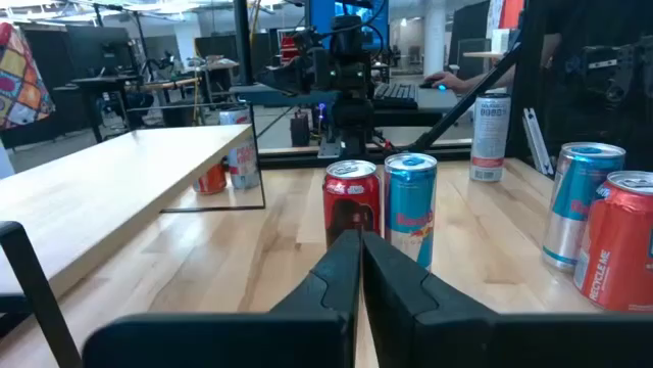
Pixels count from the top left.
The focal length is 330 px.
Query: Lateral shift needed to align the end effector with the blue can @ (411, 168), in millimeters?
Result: Maybe 68 mm right.
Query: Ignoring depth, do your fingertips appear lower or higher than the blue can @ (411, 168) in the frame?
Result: In the frame, the fingertips appear lower than the blue can @ (411, 168).
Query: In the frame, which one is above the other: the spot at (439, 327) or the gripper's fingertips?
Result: The gripper's fingertips appear above the spot at (439, 327) in the frame.
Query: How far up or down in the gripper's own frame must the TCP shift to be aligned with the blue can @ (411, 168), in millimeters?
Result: It's 36 mm down.
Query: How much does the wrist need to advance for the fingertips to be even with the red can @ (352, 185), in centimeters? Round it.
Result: I'd say 22 cm.
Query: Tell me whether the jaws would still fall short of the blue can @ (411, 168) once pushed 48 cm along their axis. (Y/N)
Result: N.
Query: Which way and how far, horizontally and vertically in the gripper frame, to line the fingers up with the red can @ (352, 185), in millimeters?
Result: Move 12 mm right and 58 mm down.
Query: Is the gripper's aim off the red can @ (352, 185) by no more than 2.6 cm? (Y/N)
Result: N.
